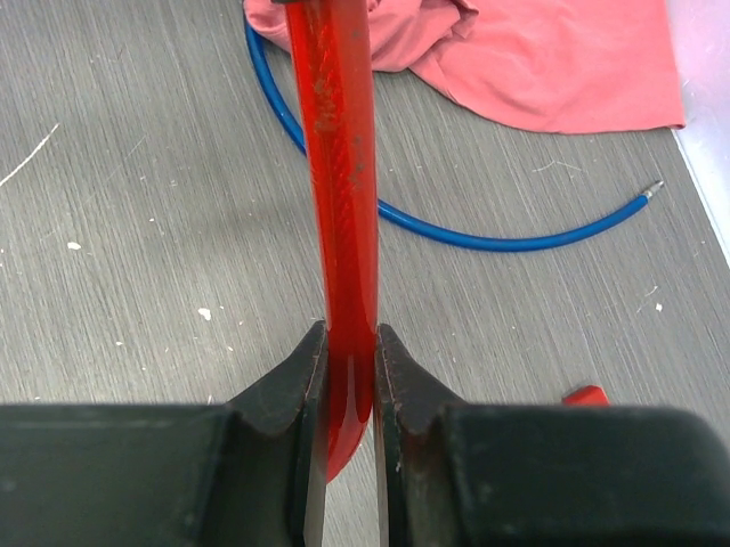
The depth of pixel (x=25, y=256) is 317 mm.
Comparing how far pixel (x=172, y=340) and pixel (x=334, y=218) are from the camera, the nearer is pixel (x=334, y=218).
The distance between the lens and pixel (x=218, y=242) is 350 mm.
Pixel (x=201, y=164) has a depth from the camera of 357 mm.
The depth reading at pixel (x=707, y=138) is 475 mm.
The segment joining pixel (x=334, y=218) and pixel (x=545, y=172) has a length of 397 mm.
